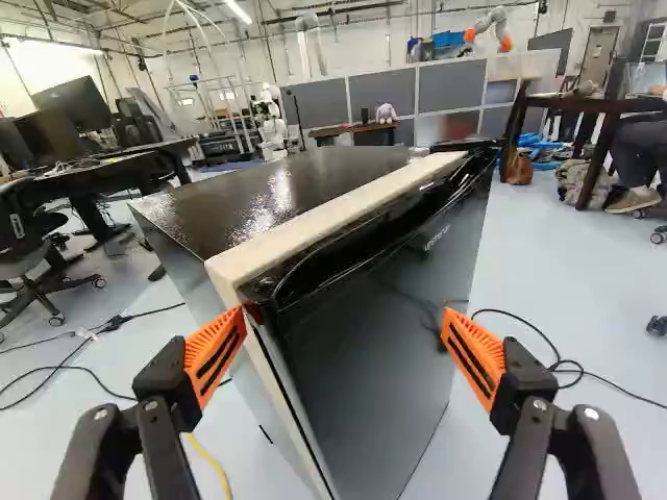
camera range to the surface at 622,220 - 1.73 m
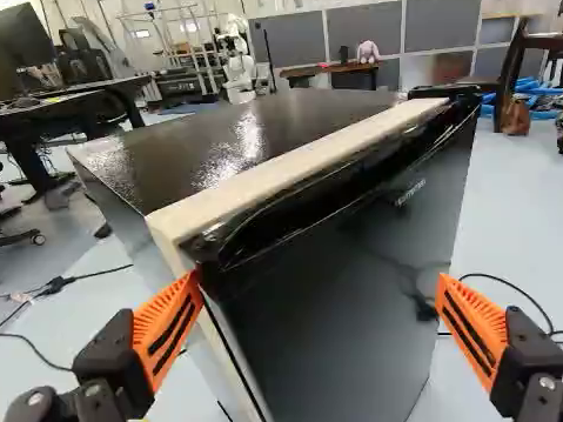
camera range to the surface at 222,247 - 0.18 m
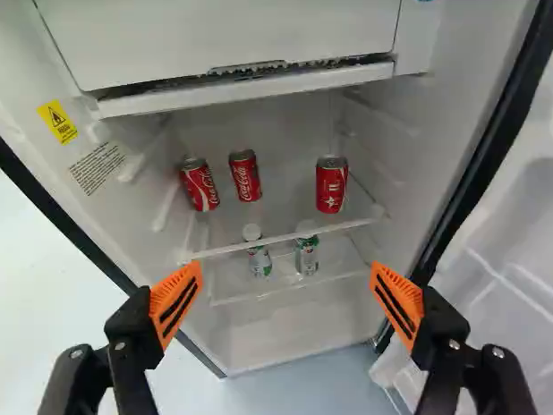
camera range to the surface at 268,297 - 0.66 m
